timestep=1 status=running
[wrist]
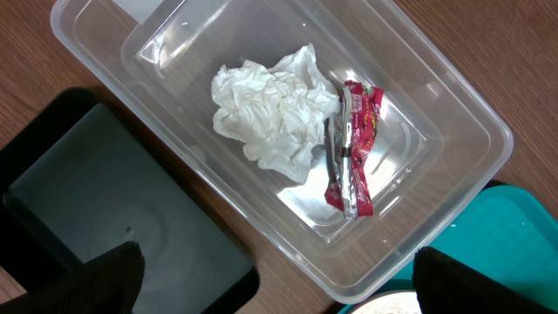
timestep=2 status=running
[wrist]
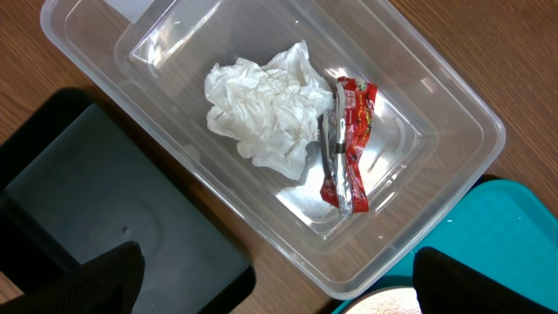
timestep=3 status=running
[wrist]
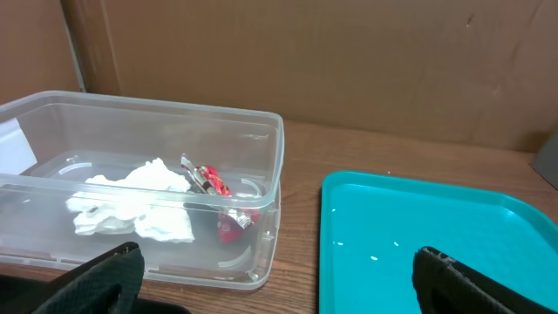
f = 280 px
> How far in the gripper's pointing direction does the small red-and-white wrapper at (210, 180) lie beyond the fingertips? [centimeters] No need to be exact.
around 23 cm
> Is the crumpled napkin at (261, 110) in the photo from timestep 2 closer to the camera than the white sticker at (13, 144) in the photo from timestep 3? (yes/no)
yes
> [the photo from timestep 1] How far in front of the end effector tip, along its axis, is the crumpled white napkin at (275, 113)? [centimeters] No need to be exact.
around 18 cm
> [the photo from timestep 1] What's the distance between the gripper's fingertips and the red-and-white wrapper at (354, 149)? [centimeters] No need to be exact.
around 20 cm
